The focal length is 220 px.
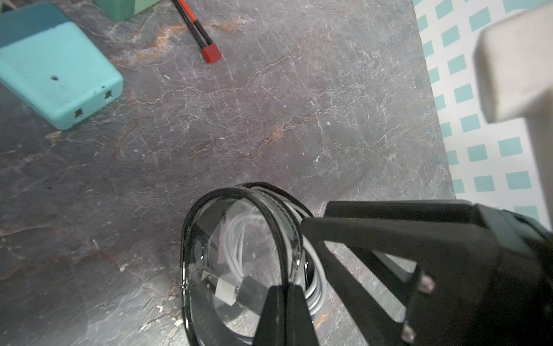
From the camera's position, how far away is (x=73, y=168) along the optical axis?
0.13 metres

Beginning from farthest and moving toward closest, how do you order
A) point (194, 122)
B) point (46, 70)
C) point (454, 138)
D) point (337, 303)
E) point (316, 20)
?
point (454, 138)
point (316, 20)
point (337, 303)
point (194, 122)
point (46, 70)

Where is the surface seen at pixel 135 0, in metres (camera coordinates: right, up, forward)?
(-0.090, 0.103, 0.145)

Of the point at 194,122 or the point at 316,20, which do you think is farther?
the point at 316,20

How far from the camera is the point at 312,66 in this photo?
26.0cm

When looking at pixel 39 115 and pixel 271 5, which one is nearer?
pixel 39 115

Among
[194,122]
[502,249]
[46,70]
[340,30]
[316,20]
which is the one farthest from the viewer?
[340,30]

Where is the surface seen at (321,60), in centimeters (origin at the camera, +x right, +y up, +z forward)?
(5.5, 12.9, 27.2)

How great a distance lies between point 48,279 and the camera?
120 millimetres

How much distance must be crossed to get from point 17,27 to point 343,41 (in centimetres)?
30.9

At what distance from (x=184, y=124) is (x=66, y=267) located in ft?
0.34

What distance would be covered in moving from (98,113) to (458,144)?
1.988 ft

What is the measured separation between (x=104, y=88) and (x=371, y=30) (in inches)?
14.85

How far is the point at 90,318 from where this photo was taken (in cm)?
12.6

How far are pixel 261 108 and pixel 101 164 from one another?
0.421 ft

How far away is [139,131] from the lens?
15.3 centimetres

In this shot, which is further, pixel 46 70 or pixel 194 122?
pixel 194 122

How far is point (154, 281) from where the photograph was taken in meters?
0.14

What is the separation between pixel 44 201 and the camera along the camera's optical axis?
4.84 inches

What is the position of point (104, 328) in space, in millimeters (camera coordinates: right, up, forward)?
(-96, -81, 129)

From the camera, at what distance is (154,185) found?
0.15 metres

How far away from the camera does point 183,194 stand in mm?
162

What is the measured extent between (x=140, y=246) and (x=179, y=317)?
2.00 inches
